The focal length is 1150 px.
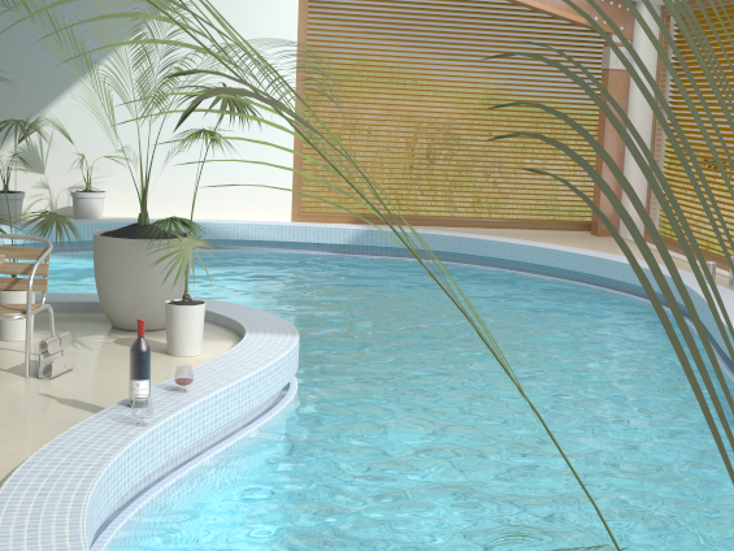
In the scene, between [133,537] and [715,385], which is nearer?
[133,537]

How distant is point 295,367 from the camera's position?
7.40m

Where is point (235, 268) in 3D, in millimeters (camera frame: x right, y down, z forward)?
(-1417, -78, 12679)

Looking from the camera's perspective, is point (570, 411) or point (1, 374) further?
point (570, 411)

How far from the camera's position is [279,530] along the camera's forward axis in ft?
16.8

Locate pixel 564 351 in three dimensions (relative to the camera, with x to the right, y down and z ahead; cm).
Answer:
(157, 60, 905)

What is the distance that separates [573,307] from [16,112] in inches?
290

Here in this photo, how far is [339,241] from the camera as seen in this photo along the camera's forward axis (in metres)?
14.1

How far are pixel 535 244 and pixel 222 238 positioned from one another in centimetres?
377

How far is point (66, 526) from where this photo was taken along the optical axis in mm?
4191

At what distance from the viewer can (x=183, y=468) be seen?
19.3 feet

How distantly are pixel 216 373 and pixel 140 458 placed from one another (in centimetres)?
124

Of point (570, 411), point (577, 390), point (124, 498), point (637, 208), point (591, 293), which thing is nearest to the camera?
point (637, 208)

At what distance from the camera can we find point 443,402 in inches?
291

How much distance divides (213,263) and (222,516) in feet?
25.9

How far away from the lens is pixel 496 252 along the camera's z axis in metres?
13.4

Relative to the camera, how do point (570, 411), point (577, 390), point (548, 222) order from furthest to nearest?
point (548, 222), point (577, 390), point (570, 411)

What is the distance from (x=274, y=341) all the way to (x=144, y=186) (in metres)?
1.50

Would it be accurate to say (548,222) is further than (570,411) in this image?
Yes

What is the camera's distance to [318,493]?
221 inches

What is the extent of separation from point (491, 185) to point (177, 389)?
16135 millimetres

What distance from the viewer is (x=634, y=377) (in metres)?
8.25

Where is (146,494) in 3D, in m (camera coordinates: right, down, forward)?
(-1.03, 1.03, 5.51)
